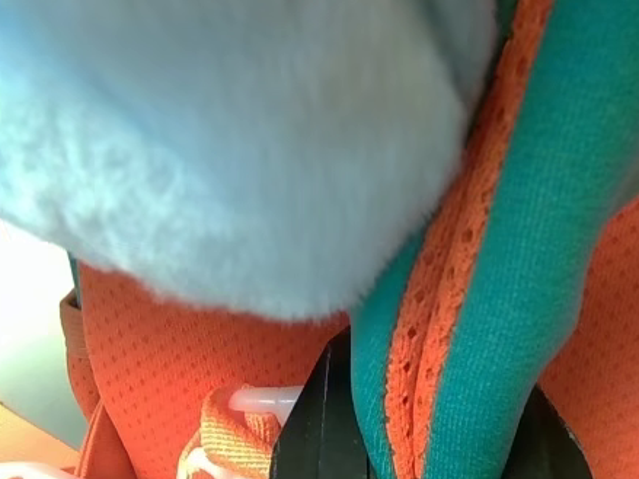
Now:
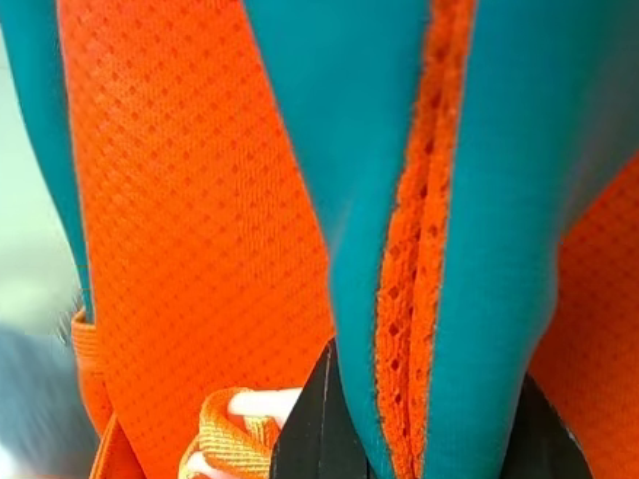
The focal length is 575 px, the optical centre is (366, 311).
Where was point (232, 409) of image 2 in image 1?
[232, 405]
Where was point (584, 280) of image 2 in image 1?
[595, 291]
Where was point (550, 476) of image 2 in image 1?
on the gripper
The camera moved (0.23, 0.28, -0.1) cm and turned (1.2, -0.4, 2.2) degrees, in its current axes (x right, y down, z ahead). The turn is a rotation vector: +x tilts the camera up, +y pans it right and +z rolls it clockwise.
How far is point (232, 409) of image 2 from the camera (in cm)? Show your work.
Match in image 1: (232, 405)
Lens distortion: small
With the camera's turn undone = (232, 405) rotated by (-1.2, 0.4, -2.2) degrees = (240, 422)
Shift in y = 422 − 409 = 13 px
Pixels from centre = 422 − 311 = 111 px
Depth = (focal length × move down − pixels from centre × move ahead) / shift = (575 × 0.28 − 111 × (-0.1)) / 13 = (161 − (-11.1)) / 13 = 172.1 / 13 = 13.2 cm
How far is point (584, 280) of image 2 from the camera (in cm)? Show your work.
Match in image 1: (595, 291)
Lens distortion: small
With the camera's turn undone = (595, 291) rotated by (-1.2, 0.4, -2.2) degrees = (599, 294)
Shift in x = 599 − 584 = 15 px
Pixels from centre = 599 − 366 = 233 px
Depth = (focal length × move right − pixels from centre × move ahead) / shift = (575 × 0.23 − 233 × (-0.1)) / 15 = (132.25 − (-23.3)) / 15 = 155.55 / 15 = 10.4 cm
